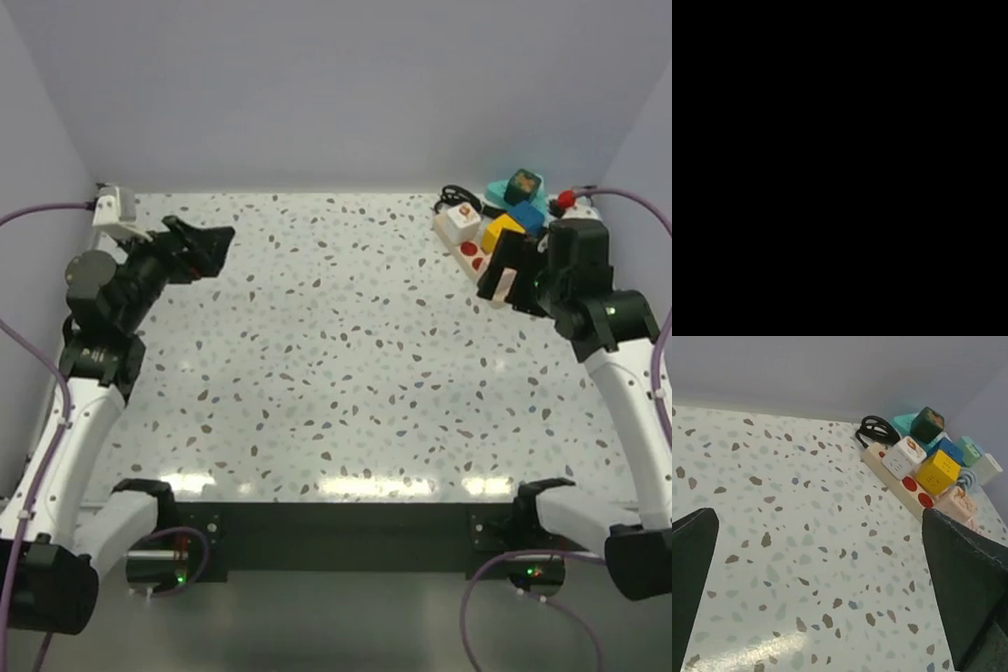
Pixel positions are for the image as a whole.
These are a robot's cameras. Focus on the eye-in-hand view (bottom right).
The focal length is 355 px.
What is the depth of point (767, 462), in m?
0.597
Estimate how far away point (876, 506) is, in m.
0.667
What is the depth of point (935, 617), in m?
0.572
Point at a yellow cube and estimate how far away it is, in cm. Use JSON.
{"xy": [938, 470], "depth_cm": 69.7}
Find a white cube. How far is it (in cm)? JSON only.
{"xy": [906, 455], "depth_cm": 67.2}
